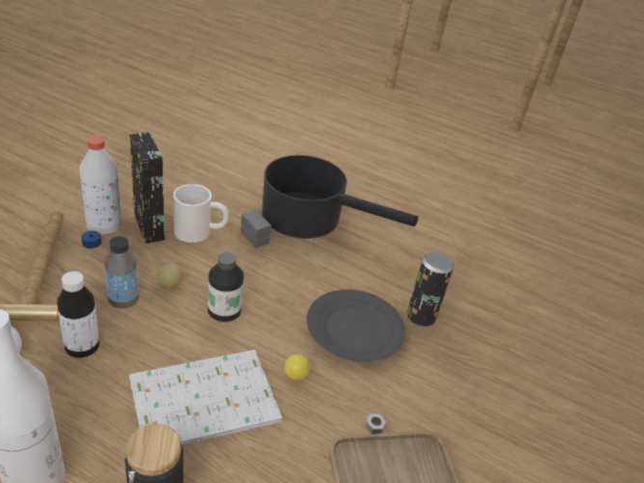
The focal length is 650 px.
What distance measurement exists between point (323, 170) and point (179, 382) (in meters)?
0.60

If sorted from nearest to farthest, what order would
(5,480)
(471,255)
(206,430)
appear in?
1. (5,480)
2. (206,430)
3. (471,255)

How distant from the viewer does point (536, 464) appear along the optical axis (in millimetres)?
966

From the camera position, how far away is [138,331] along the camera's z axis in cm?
106.0

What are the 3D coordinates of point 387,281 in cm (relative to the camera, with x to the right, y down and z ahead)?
(12.5, 7.6, 124.4)

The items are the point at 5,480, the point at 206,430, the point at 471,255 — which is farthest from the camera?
the point at 471,255

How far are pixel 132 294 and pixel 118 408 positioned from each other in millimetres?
217

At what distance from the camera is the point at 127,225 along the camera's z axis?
127.1cm

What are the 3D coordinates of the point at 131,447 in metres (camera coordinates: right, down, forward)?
(-0.227, 0.245, 0.761)

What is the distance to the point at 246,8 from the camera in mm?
2324

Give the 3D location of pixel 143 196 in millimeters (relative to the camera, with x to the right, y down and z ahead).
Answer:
(-326, -81, 1167)

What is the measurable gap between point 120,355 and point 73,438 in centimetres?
16.0

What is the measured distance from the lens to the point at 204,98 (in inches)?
68.43

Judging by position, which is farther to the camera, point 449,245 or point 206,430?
point 449,245

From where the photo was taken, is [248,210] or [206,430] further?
[248,210]

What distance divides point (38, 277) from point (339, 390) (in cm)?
54.9

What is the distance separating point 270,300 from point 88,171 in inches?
16.00

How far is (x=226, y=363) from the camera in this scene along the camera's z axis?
1.02 meters

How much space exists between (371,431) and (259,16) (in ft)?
5.63

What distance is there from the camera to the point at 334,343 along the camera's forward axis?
1087mm

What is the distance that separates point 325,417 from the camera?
3.208ft

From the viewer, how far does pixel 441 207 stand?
4.811ft
